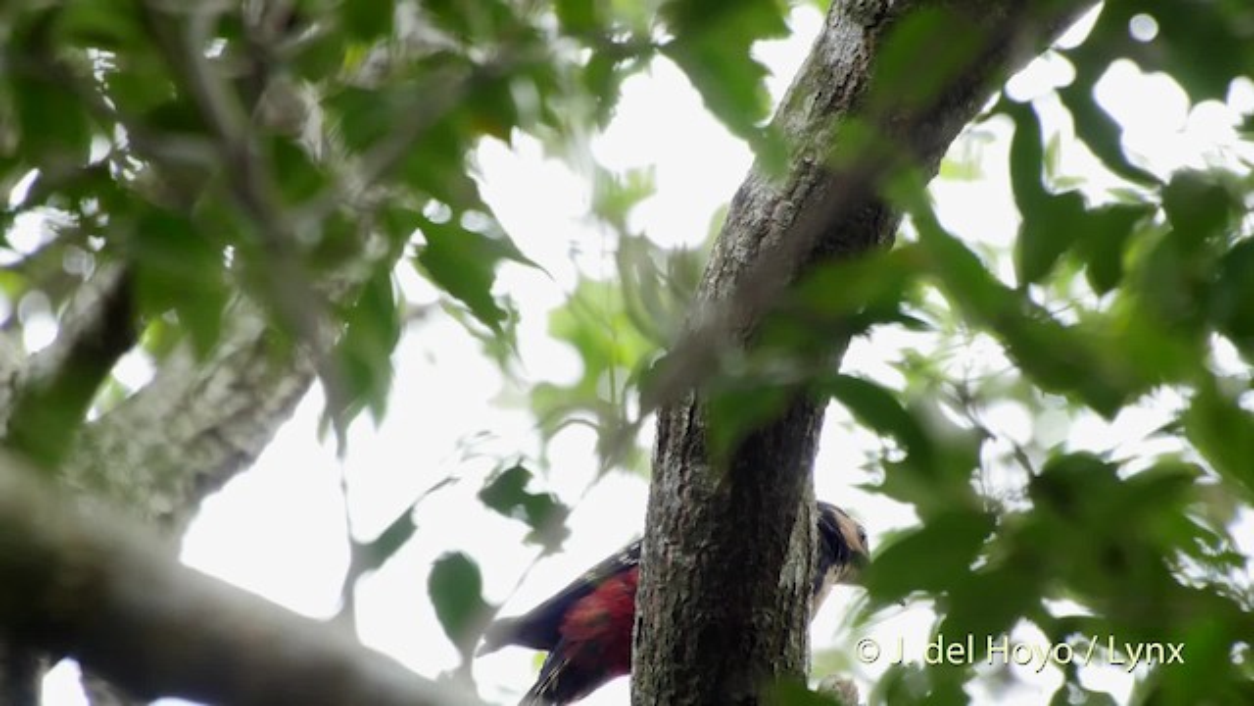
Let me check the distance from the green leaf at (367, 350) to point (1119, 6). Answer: 41.4 centimetres
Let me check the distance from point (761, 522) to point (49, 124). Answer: 46.8 centimetres
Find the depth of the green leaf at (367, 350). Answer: 120.1 centimetres
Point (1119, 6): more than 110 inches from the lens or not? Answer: no
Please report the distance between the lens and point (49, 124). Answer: 119.5 centimetres
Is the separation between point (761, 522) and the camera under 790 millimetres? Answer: no
